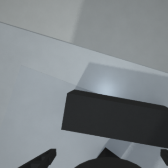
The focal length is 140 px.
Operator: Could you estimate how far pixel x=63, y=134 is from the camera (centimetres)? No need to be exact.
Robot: approx. 25 centimetres
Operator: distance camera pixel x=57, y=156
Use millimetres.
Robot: approx. 255 millimetres
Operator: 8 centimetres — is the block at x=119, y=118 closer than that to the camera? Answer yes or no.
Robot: no
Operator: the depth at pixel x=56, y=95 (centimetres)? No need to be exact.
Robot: approx. 25 centimetres
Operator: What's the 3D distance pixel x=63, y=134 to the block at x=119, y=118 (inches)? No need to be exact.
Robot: approx. 4 inches
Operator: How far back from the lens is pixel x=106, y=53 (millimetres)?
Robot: approx. 934 millimetres
